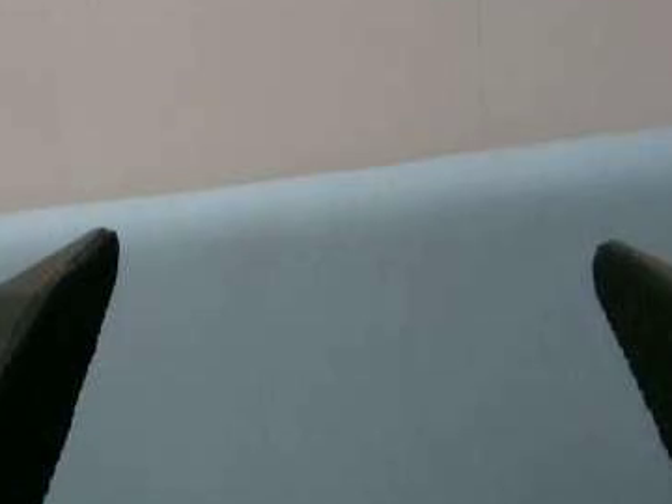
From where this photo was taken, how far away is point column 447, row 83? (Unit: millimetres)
About 775 mm.

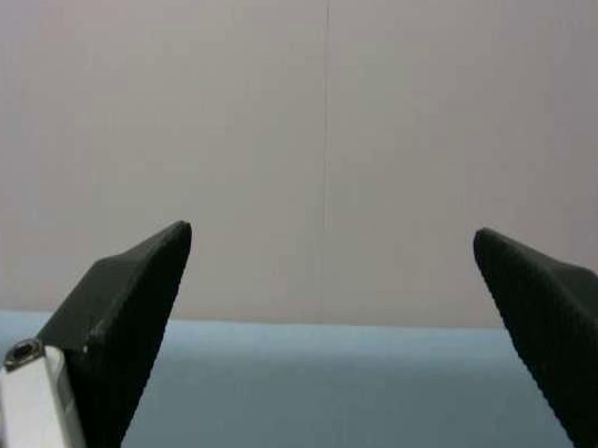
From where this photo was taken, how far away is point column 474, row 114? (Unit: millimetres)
About 506 mm.

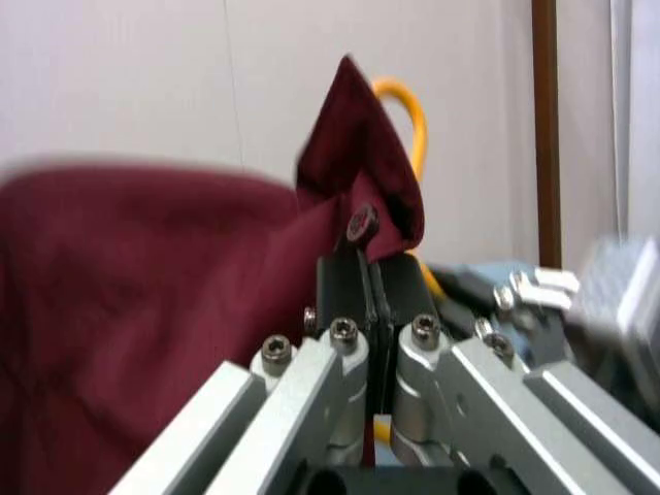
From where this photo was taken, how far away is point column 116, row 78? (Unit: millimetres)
About 657 mm.

